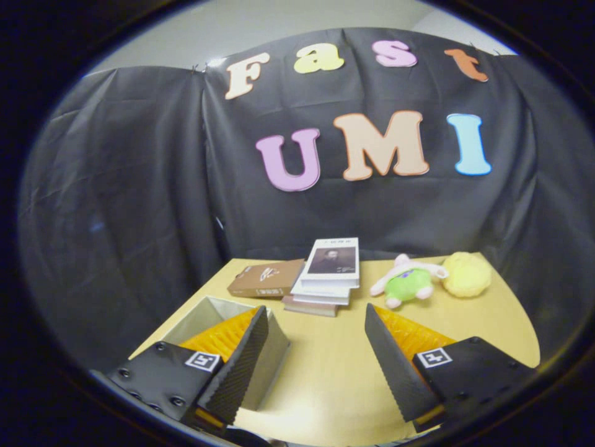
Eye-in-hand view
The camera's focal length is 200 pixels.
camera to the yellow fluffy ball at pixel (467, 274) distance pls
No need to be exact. About 42 centimeters from the camera.
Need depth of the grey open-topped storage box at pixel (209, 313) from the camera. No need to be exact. Roughly 44 centimeters.
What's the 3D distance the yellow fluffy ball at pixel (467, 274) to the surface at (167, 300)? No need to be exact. Just about 117 centimeters.
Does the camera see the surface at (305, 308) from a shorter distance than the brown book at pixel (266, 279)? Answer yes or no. yes
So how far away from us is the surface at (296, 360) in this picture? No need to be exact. About 39 centimeters from the camera.
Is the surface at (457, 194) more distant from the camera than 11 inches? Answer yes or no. yes
